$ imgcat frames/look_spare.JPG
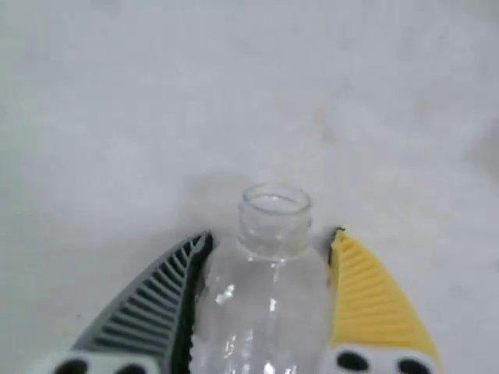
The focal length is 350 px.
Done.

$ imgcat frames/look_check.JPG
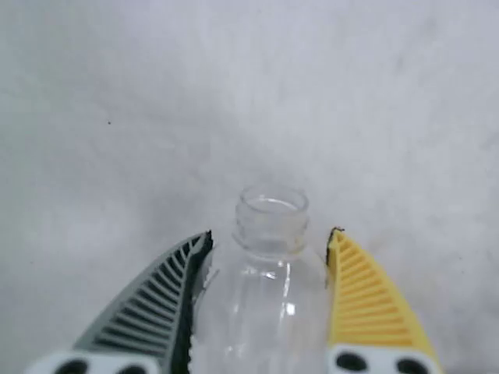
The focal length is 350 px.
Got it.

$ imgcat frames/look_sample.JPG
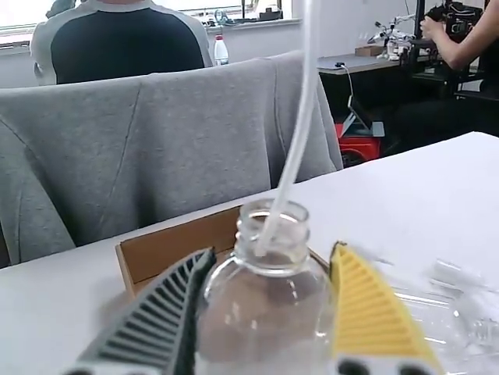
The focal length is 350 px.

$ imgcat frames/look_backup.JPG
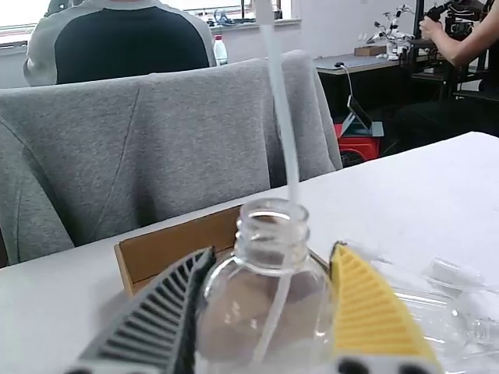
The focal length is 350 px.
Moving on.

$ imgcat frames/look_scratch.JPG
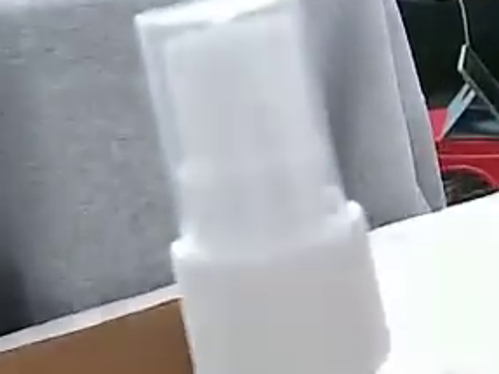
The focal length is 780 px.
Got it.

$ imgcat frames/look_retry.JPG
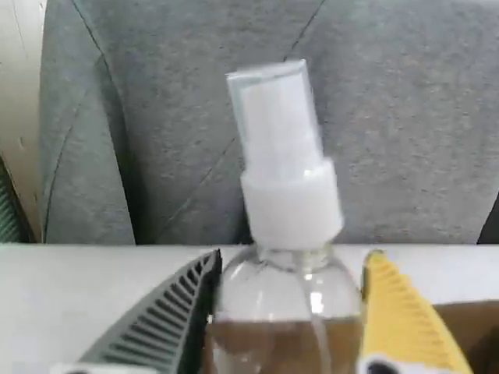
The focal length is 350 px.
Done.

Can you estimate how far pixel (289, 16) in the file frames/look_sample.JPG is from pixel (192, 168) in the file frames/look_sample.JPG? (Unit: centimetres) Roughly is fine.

222 cm

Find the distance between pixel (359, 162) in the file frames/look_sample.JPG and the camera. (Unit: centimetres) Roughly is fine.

173 cm

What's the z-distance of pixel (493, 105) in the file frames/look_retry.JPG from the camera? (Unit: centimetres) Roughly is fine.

26 cm

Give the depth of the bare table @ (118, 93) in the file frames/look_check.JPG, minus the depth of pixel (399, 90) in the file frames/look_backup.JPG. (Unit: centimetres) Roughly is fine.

-203 cm

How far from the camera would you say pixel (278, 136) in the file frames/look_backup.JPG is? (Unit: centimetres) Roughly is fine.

60 cm

